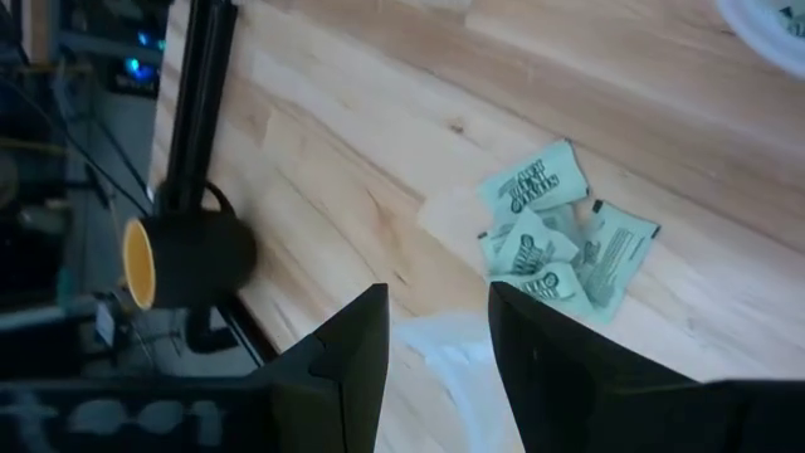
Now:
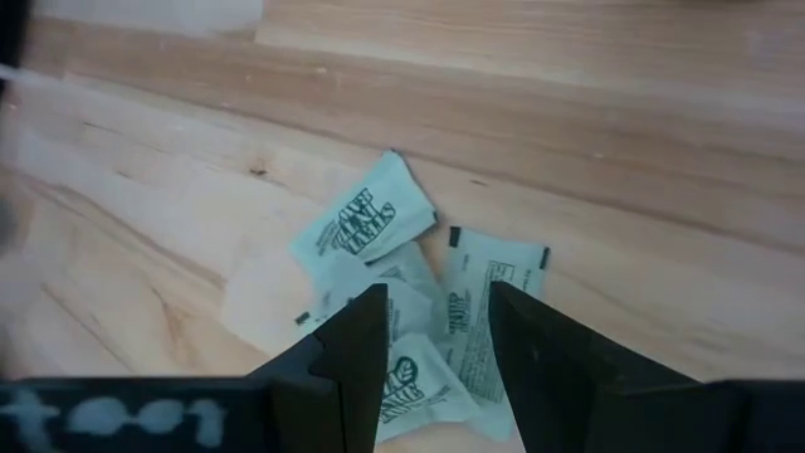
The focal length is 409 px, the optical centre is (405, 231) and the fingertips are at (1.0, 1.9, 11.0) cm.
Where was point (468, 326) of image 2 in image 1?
[595, 262]
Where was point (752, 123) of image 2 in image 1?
out of view
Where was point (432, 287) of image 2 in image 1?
[575, 236]
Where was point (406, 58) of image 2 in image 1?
[587, 70]
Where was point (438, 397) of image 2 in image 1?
[568, 298]
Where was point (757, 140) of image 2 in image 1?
out of view
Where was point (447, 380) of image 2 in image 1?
[576, 290]
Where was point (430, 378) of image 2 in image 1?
[566, 287]
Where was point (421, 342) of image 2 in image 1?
[565, 268]
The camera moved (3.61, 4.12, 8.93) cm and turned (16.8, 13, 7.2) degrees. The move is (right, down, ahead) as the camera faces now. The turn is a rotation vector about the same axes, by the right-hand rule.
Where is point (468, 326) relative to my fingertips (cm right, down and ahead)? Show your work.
In image 1: (595, 262)
Lens distortion: small
With the camera's turn undone = (595, 262) rotated by (-16.8, -13, -7.2) degrees = (508, 363)
Disparity in x = 508 - 468 = 40 px
Pixels from centre = 508 - 405 = 103 px
Depth = (focal length * move right - pixels from centre * move ahead) / disparity = (409 * 3.61 - 103 * 8.93) / 40 = (1476.49 - 919.79) / 40 = 556.7 / 40 = 13.9 cm
Right of the camera = (x - centre x) * depth / focal length = (468 - 405) * 13.9 / 409 = 2.1 cm
Down from the camera = (y - centre y) * depth / focal length = (326 - 231) * 13.9 / 409 = 3.2 cm
From the fingertips = (right, down, depth) - fingertips = (2.1, 3.2, 13.9) - (1.0, 1.9, 11.0) = (1.1, 1.3, 2.9) cm
Between the fingers? no
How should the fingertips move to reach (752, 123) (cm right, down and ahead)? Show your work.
In image 1: out of view, so can't triangulate
Depth ~ 10.4 cm
Right of the camera ~ 9.0 cm
Down from the camera ~ -2.8 cm
From the fingertips = (right, down, depth) - fingertips = (9.0, -2.8, 10.4) - (1.0, 1.9, 11.0) = (8.0, -4.7, -0.6) cm
Between the fingers? no
